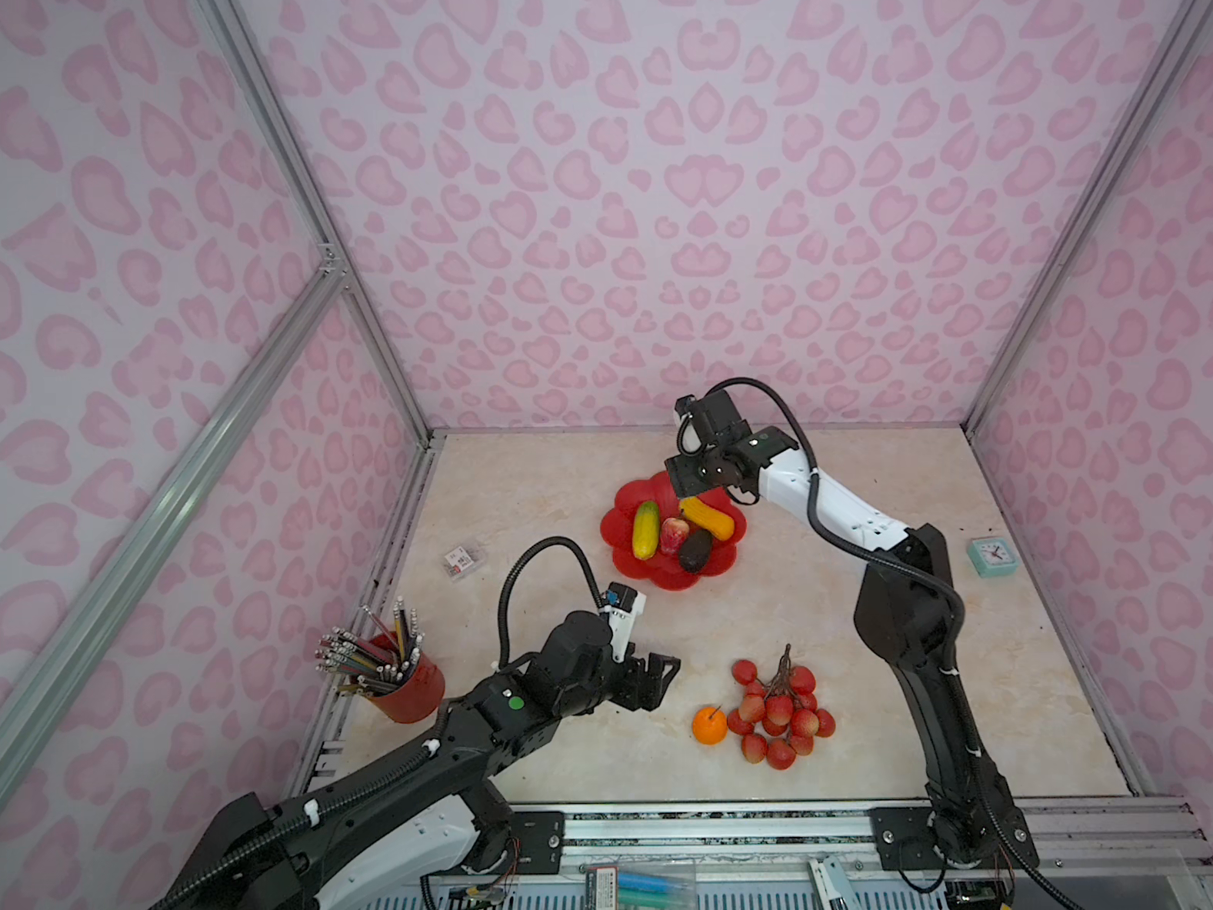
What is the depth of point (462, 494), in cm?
113.6
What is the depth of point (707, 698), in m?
0.87
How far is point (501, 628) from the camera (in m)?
0.62
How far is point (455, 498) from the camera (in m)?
1.14
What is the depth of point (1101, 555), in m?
0.93
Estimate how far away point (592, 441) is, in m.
1.23
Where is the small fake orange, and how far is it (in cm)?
(710, 725), 81.0 cm
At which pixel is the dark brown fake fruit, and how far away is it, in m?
(695, 548), 0.992 m
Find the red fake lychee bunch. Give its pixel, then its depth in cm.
(778, 718), 79.6 cm
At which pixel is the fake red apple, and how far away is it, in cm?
(672, 531), 101.4 cm
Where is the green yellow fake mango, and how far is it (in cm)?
(644, 525), 101.8 cm
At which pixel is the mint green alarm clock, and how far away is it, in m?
(991, 558), 1.001 m
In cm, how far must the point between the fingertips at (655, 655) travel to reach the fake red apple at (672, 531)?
26.1
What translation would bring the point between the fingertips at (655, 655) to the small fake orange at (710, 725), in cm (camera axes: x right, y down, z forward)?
7.7, 10.0, 0.3
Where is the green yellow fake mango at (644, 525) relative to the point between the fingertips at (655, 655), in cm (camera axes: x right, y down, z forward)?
-2.3, -16.5, 21.1
